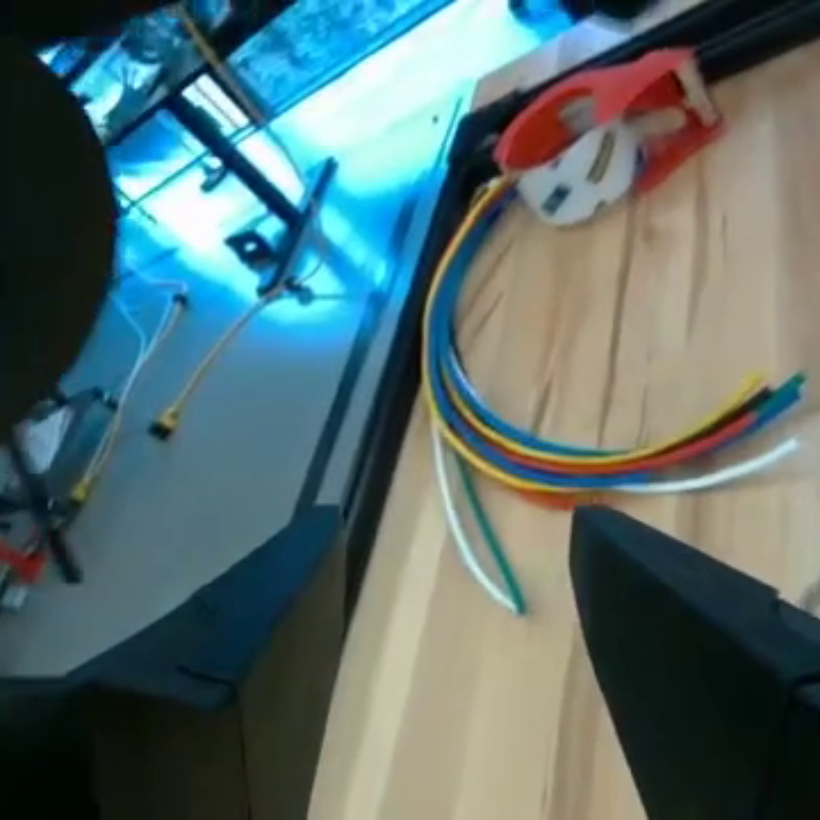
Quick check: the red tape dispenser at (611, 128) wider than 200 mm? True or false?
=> False
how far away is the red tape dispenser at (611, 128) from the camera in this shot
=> 44.8 cm
